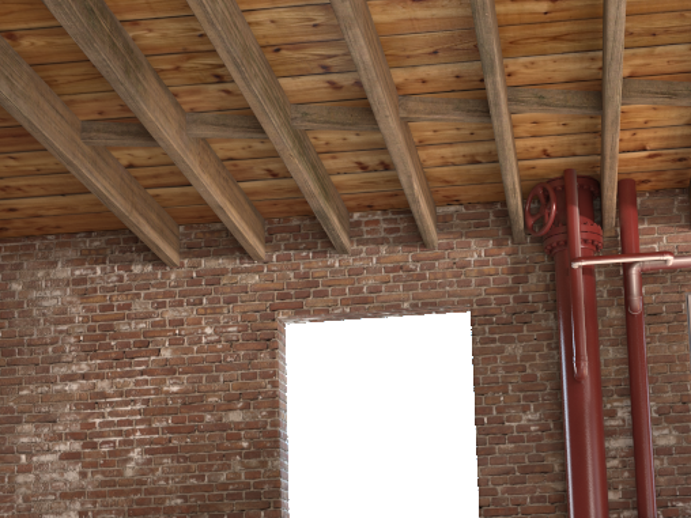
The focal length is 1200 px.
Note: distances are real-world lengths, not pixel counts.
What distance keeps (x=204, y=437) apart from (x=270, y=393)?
20.4 inches

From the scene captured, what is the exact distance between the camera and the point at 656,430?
7.45m

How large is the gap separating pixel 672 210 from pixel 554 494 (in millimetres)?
2032

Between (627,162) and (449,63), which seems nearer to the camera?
(449,63)

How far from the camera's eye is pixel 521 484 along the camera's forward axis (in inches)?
296

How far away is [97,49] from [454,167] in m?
2.58

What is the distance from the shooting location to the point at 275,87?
6460mm

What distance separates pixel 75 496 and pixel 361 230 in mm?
2592

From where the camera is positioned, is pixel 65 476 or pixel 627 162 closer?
pixel 627 162

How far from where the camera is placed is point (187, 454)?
802cm

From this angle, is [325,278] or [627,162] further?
[325,278]

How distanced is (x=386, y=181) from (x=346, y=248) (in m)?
0.58

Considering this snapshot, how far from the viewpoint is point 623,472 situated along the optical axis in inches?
292

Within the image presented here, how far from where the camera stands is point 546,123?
6969 mm

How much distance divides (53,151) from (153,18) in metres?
1.12

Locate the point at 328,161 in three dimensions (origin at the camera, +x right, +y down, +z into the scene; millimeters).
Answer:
(-98, -580, 7477)

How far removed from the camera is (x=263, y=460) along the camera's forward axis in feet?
26.0

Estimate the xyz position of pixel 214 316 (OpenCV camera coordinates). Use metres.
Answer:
(-0.88, 0.39, 8.26)

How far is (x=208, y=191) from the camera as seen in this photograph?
720cm

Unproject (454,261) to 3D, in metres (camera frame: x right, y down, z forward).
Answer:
(0.72, 0.02, 8.04)

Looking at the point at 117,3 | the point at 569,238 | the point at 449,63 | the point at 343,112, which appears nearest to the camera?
the point at 117,3

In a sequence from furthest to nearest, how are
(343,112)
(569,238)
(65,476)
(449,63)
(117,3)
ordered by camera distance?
(65,476) → (569,238) → (343,112) → (449,63) → (117,3)

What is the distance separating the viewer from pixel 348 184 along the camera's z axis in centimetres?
780
